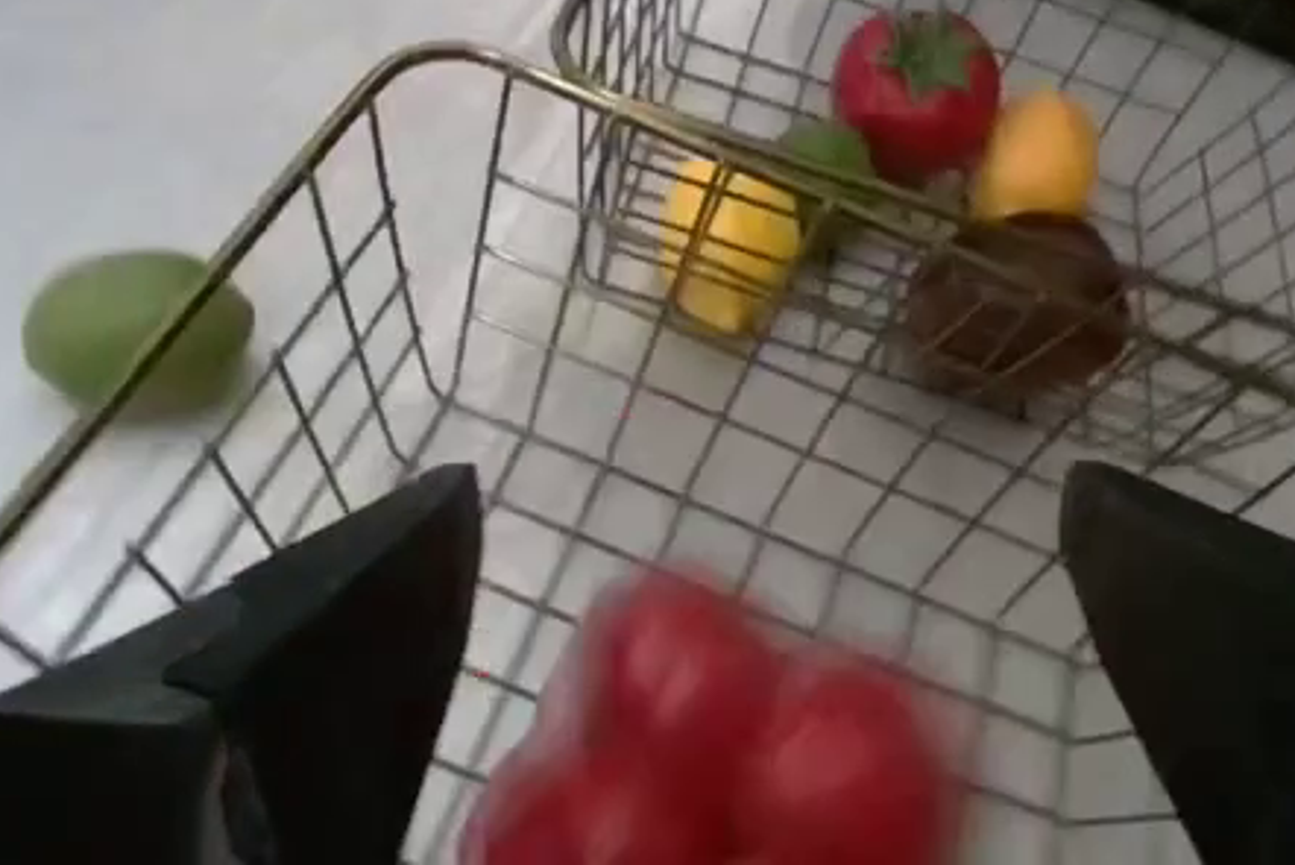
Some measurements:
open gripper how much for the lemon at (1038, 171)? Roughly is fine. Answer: I'd estimate 4 centimeters.
